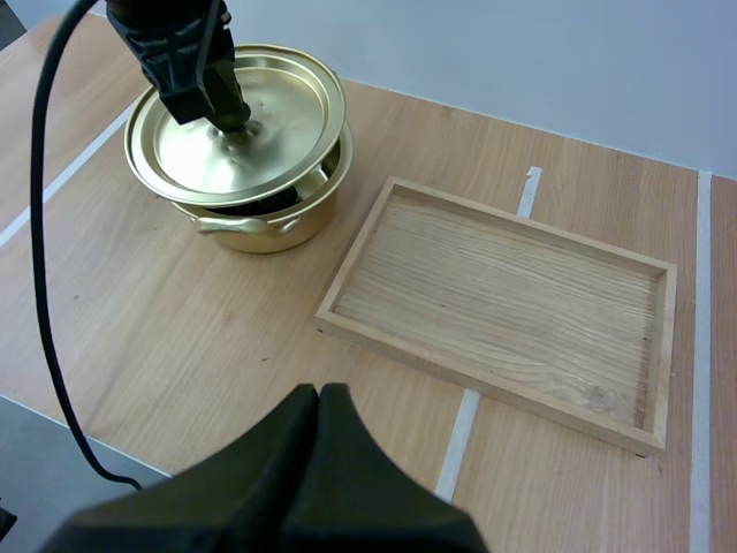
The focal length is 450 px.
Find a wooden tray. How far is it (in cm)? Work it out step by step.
Position in the image: (546, 319)
Opposite edges: (355, 243), (670, 365)
Size in the image = sqrt((670 - 355)^2 + (365 - 243)^2) = 338 px
Actual size: about 25.9 cm
Distance = focal length * actual size / size in the image = 450 * 25.9 / 338 = 34.5 cm
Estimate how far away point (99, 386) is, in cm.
34.5
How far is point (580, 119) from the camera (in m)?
0.465
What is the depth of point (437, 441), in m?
0.324
